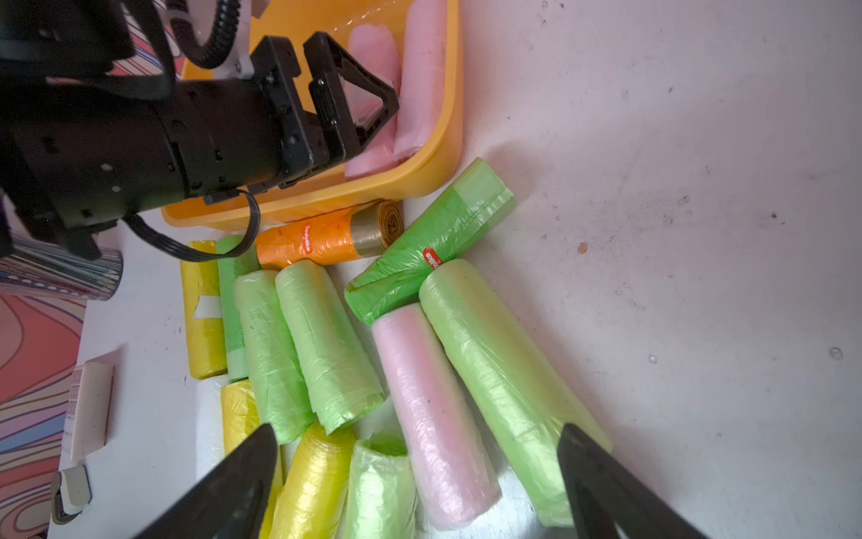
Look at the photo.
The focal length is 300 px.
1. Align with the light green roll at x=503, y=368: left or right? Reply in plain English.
The side of the gripper that the light green roll at x=503, y=368 is on is the right.
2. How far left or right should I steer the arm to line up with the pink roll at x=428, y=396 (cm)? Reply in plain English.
Compared with the fingertips, the pink roll at x=428, y=396 sits off to the side by 0.7 centimetres to the right.
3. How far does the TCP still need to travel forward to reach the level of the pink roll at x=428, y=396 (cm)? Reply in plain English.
Only counting the approach direction, the pink roll at x=428, y=396 is forward of the fingertip plane by 8.4 centimetres.
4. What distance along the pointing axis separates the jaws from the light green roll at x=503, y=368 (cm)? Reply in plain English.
Ignoring sideways offset, the light green roll at x=503, y=368 is ahead of the fingertips along the tool axis by 7.9 centimetres.
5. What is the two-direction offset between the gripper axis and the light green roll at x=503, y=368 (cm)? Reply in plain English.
The alignment correction needed for the light green roll at x=503, y=368 in gripper coordinates is 5.3 centimetres to the right and 4.7 centimetres down.
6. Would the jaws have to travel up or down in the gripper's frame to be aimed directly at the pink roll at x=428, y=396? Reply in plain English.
To aim directly at the pink roll at x=428, y=396, the end effector must shift, in its own frame, down.
